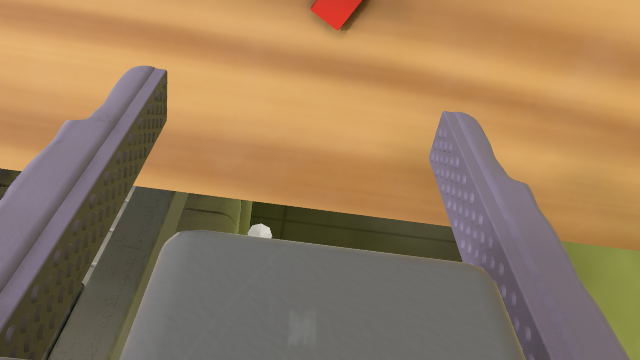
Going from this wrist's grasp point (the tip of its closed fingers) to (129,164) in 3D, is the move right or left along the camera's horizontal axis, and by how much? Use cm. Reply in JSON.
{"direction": "left", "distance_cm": 4.0}

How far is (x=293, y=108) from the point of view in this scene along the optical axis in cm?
28.6

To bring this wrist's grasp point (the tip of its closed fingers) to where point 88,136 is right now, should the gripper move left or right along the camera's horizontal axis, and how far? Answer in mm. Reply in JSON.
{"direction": "left", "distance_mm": 45}

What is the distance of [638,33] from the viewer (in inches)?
10.48

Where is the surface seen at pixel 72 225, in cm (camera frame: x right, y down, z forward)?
(-4.4, 0.8, 9.9)

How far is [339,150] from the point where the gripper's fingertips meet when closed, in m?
0.133

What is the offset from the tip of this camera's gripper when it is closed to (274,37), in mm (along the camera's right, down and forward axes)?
(-17, -49, 99)

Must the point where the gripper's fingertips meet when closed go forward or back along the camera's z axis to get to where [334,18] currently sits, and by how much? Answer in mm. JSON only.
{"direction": "forward", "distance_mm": 90}

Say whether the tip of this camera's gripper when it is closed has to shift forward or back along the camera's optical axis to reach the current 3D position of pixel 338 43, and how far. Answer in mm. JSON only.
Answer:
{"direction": "forward", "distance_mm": 101}

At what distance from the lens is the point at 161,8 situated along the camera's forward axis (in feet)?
0.849

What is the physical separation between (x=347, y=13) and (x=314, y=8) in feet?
0.051

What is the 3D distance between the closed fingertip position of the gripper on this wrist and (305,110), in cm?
12.1

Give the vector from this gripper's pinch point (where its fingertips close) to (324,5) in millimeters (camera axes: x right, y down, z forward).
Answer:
(7, -60, 87)

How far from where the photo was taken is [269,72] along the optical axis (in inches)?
10.86

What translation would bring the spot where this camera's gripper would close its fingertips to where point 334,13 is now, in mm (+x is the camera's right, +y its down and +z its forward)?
(12, -57, 89)

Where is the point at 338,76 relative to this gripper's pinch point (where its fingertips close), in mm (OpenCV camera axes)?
(14, -32, 110)

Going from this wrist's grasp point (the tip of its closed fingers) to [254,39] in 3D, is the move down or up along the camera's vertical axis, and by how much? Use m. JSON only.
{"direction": "up", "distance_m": 0.048}

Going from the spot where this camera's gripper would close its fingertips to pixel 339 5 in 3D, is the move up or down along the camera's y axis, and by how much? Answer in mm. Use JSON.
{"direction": "up", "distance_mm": 60}
